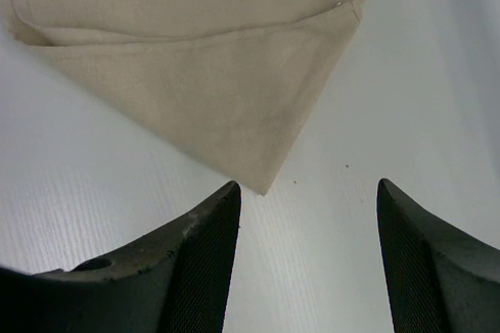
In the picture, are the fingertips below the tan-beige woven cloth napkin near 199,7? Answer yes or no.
Yes.
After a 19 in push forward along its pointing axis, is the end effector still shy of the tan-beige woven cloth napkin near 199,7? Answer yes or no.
No.
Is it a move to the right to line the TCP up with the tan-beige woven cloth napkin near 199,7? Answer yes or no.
No.
